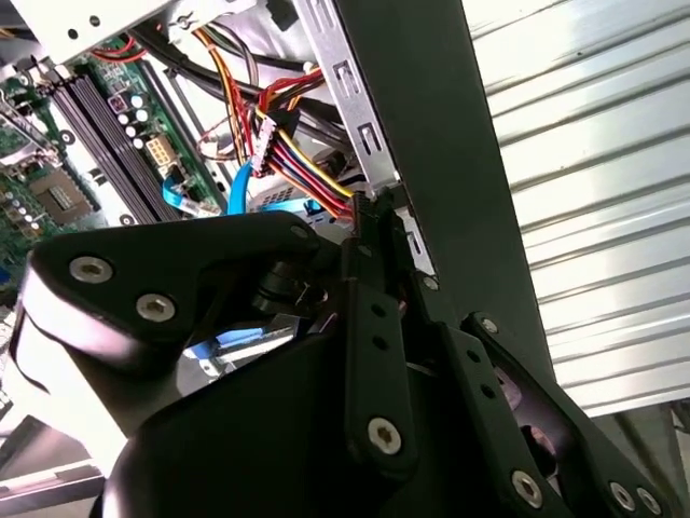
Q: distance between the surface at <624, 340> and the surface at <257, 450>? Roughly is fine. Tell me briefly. Taking depth into account, the surface at <624, 340> and the surface at <257, 450> are 0.45 m apart.
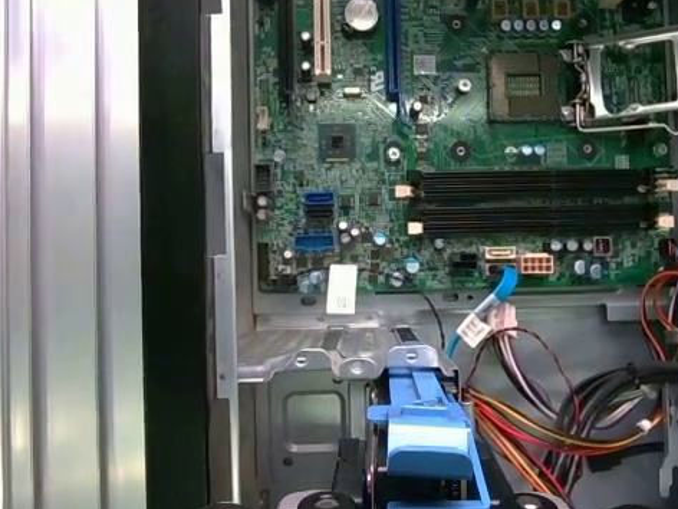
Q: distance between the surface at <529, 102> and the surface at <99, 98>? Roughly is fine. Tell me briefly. Taking depth into account, the surface at <529, 102> and the surface at <99, 98> are 0.26 m apart.
